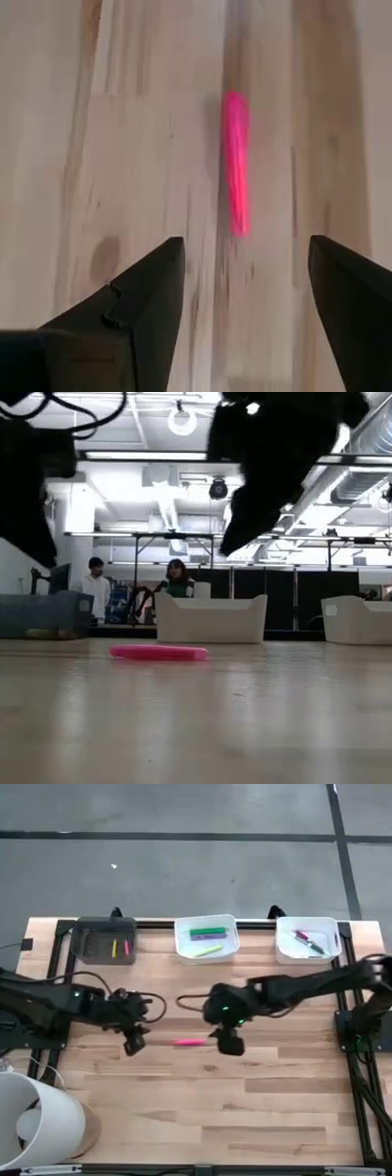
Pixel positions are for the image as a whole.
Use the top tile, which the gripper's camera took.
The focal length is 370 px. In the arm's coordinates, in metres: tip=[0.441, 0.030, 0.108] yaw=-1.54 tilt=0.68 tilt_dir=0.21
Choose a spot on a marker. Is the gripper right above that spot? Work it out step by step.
Marker: pixel (234, 163)
Where the gripper would land: (260, 275)
Gap right in the picture ≈ -0.013 m
Gap up in the picture ≈ 0.063 m
Picture right, in the arm's axes = (cos(yaw), sin(yaw)) = (cos(-1.54), sin(-1.54)) = (0.031, -1.000)
Picture up, in the arm's axes = (-sin(yaw), cos(yaw)) = (1.000, 0.031)
Move = gap right * picture right + gap up * picture up = -0.013 * (0.031, -1.000) + 0.063 * (1.000, 0.031) = (0.063, 0.015) m
Goal = tip + move = (0.441, 0.030) + (0.063, 0.015) = (0.504, 0.045) m
Length of the move = sqrt(0.063^2 + 0.015^2) = 0.065 m
Lined up (within 0.02 m)? 0.065 >= 0.02, so no
